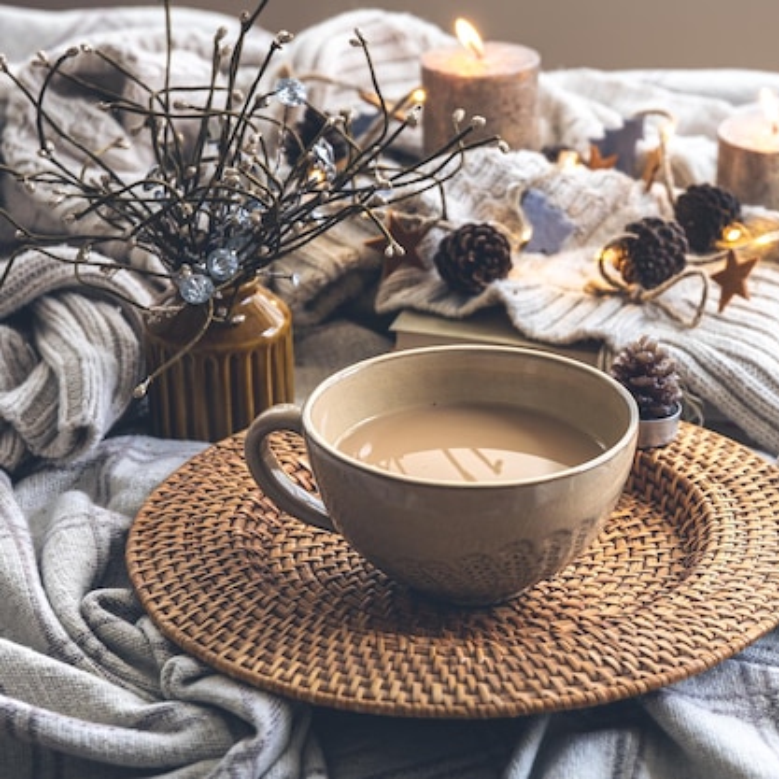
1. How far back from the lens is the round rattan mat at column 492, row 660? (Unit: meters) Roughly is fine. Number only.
0.99
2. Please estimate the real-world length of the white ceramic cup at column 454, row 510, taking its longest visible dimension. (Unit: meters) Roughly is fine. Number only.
0.15
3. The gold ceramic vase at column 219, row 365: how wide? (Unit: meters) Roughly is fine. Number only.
0.06
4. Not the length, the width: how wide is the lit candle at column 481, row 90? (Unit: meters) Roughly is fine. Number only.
0.07
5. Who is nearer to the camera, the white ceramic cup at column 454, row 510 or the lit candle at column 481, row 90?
white ceramic cup
